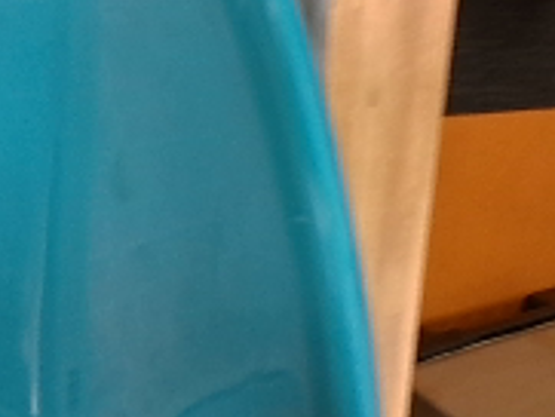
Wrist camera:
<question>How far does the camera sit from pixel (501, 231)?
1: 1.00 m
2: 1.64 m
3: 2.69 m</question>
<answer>2</answer>
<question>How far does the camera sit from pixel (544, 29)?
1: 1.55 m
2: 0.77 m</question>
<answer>1</answer>
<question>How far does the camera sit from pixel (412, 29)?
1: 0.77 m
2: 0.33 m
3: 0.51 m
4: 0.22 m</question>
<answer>3</answer>
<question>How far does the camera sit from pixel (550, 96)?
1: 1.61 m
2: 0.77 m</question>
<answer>1</answer>
